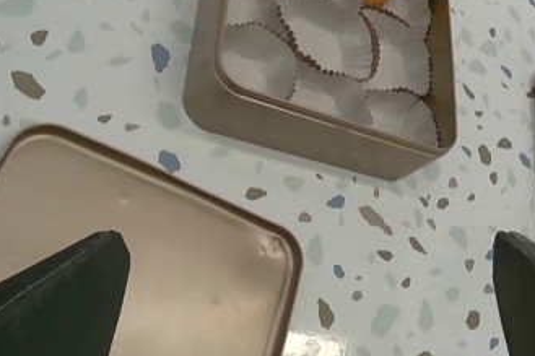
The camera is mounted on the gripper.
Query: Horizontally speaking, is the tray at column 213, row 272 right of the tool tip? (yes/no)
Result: no
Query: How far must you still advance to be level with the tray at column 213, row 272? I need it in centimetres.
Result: about 11.3cm
